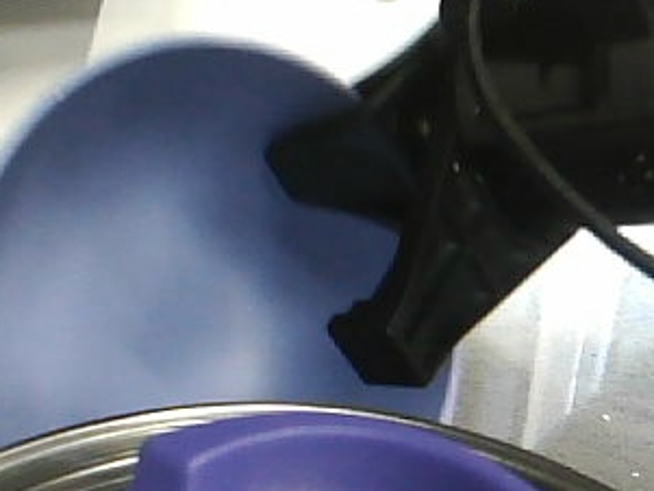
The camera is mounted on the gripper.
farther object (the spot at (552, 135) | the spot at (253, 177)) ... The spot at (253, 177)
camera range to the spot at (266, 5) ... 65.3 cm
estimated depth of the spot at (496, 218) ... 25.3 cm
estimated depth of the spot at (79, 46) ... 54.0 cm
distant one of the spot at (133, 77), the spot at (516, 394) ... The spot at (516, 394)
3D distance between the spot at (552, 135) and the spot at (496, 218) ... 2.3 cm
